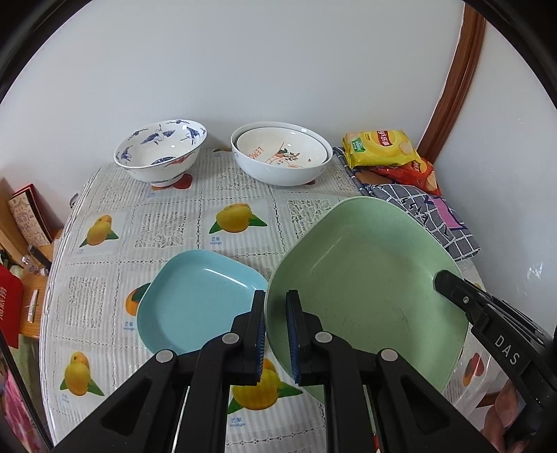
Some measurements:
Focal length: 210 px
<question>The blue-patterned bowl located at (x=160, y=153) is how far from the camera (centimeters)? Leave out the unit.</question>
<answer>38.1</answer>
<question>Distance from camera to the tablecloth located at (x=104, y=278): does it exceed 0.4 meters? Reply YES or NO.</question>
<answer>NO</answer>
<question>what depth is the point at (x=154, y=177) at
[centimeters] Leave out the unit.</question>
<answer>30.3</answer>
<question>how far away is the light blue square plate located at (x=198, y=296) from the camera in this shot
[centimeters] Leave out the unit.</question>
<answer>24.3</answer>
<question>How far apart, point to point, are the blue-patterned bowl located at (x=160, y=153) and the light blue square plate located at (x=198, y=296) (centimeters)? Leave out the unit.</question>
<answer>32.6</answer>
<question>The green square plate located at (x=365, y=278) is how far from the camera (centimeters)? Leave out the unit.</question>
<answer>14.8</answer>
